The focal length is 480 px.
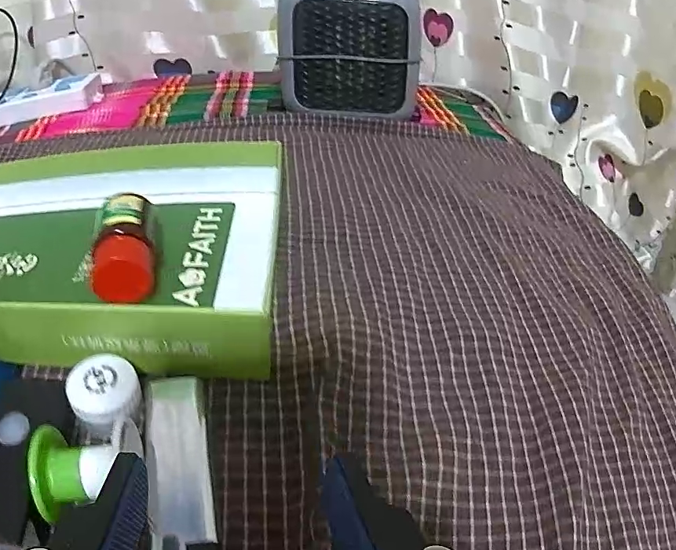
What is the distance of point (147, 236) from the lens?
0.205 meters

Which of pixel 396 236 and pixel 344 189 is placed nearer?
pixel 396 236

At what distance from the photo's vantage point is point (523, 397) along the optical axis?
0.186 m

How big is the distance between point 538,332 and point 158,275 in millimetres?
185

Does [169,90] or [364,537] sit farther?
[169,90]

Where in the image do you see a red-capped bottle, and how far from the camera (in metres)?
(124, 258), 0.190 metres

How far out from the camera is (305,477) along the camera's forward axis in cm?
14.9

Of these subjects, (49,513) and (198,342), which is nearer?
(49,513)

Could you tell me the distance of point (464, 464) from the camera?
15.8cm

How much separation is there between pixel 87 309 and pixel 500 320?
0.180m

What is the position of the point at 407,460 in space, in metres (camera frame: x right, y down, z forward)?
(0.026, 0.062, 0.157)

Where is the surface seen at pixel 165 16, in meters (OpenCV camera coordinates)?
(-0.180, -0.310, 0.481)

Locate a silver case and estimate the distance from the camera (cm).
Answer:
(181, 467), 13.7 cm

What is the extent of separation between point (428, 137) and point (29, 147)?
13.66 inches

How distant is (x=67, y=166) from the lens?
0.264m

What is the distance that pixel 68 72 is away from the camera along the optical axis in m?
0.504

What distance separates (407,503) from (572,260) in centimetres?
19.6

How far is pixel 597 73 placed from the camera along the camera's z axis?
0.527 m

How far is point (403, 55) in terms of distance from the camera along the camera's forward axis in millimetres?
366

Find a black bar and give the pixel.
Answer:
(6,467)

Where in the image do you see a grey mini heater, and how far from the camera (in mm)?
(348, 45), 361 mm

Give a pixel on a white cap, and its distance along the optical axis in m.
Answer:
(105,387), 0.149 m
